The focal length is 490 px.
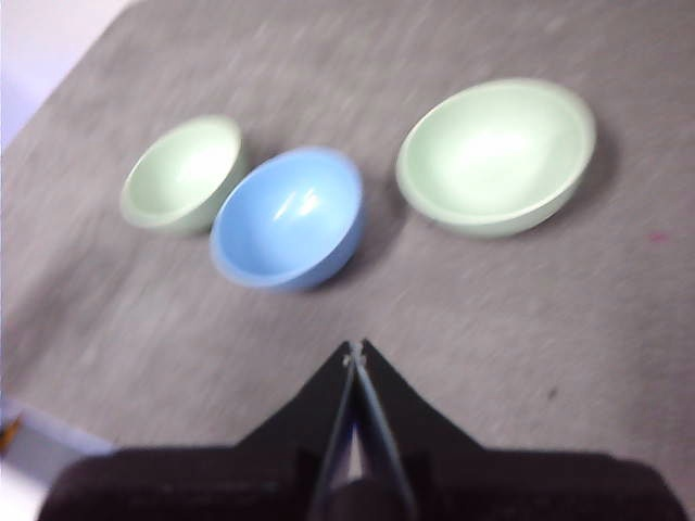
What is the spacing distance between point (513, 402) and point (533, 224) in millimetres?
118

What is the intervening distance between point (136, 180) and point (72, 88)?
1.472 ft

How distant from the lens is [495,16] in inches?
20.41

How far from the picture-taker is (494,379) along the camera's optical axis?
1.071 feet

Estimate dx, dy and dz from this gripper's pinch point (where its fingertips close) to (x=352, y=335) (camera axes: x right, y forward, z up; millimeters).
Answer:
(-4, 261, -31)

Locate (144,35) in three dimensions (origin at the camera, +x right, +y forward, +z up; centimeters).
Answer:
(-35.9, 83.6, 38.0)

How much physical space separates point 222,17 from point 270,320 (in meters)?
0.559

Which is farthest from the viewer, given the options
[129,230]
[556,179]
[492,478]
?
[129,230]

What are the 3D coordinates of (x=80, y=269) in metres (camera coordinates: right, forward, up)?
(-0.312, 0.558, -0.012)

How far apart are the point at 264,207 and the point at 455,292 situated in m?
0.202

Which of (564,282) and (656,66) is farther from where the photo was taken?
(656,66)

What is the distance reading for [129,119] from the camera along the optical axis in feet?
2.290

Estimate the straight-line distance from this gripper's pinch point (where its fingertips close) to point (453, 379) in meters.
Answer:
0.230

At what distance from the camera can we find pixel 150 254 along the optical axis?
1.732ft

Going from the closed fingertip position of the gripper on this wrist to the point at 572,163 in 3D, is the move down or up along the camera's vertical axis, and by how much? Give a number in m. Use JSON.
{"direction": "up", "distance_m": 0.094}

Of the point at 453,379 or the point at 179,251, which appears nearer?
the point at 453,379

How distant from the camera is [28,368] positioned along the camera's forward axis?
50.2cm

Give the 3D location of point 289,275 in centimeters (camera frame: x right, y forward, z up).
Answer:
(-5.0, 36.8, -1.2)

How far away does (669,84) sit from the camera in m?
0.393

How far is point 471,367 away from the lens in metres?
0.337

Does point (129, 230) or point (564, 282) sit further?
point (129, 230)

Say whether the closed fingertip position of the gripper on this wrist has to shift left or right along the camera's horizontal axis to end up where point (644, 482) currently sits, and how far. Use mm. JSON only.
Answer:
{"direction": "right", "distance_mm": 31}

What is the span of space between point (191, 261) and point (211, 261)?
25mm

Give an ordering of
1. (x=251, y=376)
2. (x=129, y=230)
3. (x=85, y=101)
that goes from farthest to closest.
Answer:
(x=85, y=101) > (x=129, y=230) > (x=251, y=376)

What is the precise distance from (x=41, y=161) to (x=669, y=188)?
79.7 cm

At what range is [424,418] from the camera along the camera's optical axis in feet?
0.294

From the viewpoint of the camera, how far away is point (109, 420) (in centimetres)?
42.9
